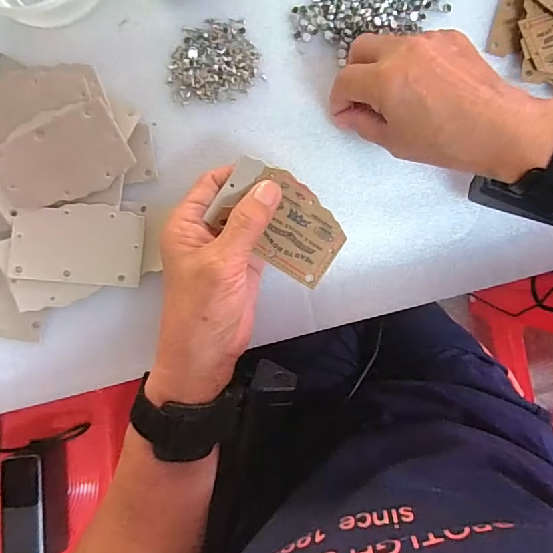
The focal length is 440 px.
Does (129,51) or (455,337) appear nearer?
(129,51)

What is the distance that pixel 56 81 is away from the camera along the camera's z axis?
1.062ft

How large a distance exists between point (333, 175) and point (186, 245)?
125mm

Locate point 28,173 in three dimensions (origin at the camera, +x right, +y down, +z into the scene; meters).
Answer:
(-0.168, -0.072, 0.319)

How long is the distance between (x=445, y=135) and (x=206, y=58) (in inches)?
7.80

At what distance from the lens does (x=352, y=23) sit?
0.32m

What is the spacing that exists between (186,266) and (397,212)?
0.522 ft

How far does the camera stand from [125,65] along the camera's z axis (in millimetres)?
340

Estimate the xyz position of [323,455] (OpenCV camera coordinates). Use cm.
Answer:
(3.7, 13.1, 34.0)

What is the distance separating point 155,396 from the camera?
280 mm

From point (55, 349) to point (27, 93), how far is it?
7.28 inches

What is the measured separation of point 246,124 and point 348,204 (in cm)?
9.9

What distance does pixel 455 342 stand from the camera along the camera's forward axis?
1.540 feet

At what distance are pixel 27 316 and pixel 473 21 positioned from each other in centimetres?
40.2

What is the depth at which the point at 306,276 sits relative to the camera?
0.962 feet

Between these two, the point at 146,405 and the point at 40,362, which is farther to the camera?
the point at 40,362

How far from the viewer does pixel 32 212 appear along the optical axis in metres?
0.32

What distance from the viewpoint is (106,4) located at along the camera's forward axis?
34.3 centimetres

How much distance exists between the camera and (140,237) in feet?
1.07

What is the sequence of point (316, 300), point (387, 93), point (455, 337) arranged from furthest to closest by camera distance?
point (455, 337) → point (316, 300) → point (387, 93)

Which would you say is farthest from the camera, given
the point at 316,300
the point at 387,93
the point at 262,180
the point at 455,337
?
the point at 455,337

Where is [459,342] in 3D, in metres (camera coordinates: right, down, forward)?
(0.200, 0.070, 0.470)

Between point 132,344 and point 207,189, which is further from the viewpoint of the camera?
point 132,344
